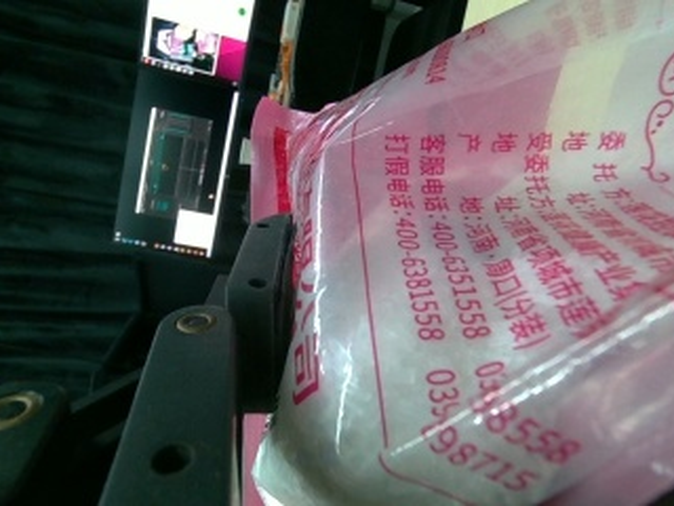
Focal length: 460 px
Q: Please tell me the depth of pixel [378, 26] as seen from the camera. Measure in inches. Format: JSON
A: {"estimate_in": 54.3}
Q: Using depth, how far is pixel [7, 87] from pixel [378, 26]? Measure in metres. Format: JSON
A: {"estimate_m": 1.533}
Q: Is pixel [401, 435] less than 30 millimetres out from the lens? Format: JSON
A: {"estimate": false}
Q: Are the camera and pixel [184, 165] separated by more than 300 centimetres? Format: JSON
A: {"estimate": false}
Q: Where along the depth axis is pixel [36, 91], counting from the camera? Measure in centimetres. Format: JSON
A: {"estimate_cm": 183.6}
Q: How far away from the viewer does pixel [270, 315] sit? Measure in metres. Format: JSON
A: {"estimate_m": 0.079}
